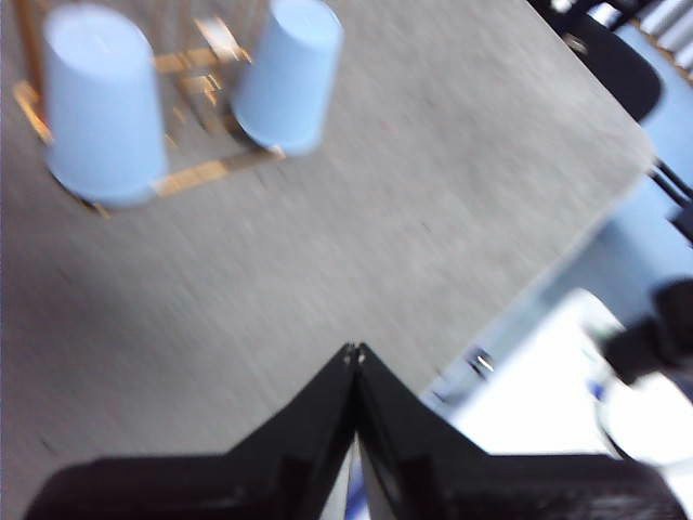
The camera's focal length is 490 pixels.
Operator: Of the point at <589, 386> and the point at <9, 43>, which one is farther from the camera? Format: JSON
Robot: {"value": "point at <589, 386>"}
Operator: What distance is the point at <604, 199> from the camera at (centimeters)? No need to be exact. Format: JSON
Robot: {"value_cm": 70}
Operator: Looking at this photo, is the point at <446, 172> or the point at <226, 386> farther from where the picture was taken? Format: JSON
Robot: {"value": "point at <446, 172>"}
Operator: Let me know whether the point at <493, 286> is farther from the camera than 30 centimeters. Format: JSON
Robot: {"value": true}
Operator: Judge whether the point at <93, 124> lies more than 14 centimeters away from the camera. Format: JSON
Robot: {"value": true}
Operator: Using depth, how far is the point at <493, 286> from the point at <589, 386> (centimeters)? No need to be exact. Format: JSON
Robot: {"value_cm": 14}
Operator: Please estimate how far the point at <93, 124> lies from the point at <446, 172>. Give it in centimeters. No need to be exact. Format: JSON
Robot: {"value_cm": 40}
